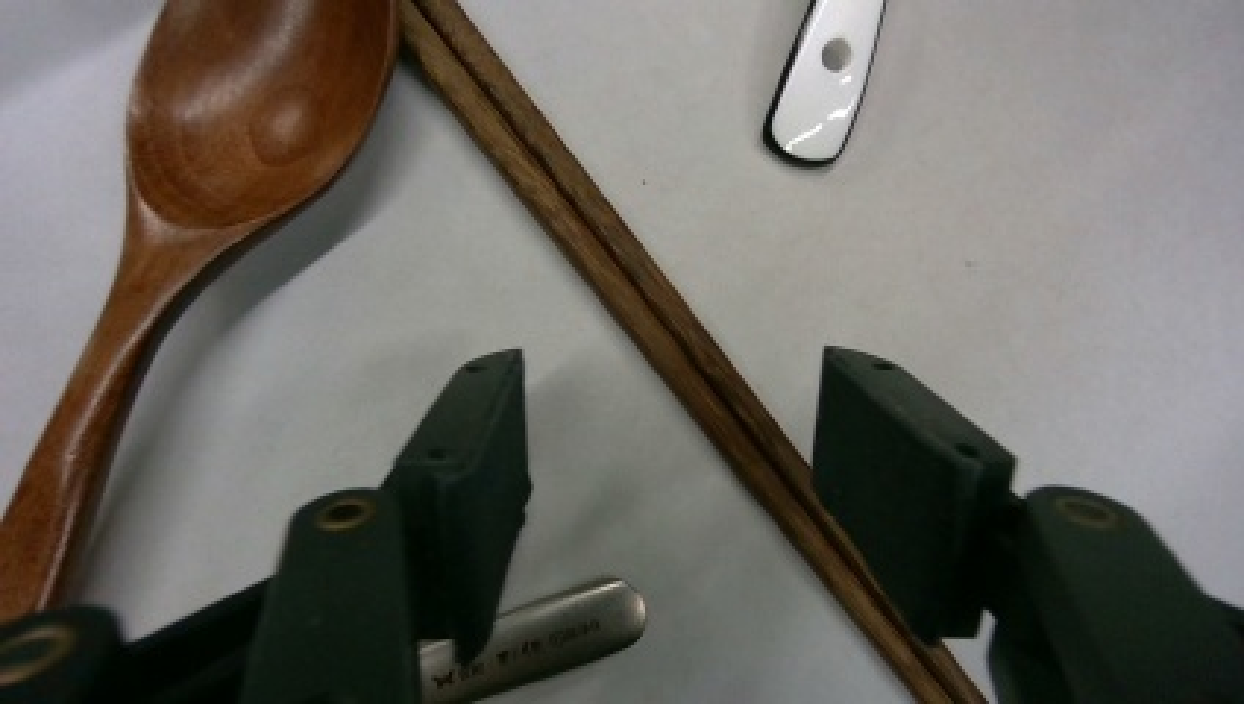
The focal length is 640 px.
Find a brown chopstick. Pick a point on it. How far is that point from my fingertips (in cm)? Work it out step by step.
Where the fingertips would meet: at (679, 389), depth ≈ 11.2 cm
Brown chopstick: at (494, 110), depth ≈ 12.2 cm
Forward = object depth - fingertip depth = 12.2 - 11.2 = 1.0 cm
Right of the fingertips ≈ -3.5 cm
Down from the fingertips ≈ -5.3 cm
Distance = √(forward² + right² + down²) = √(1.0² + (-3.5)² + (-5.3)²) = 6.4 cm
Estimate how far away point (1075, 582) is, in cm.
5.5
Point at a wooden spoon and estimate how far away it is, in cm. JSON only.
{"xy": [265, 71], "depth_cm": 10.6}
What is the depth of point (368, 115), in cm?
11.0
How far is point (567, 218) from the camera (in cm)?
12.1
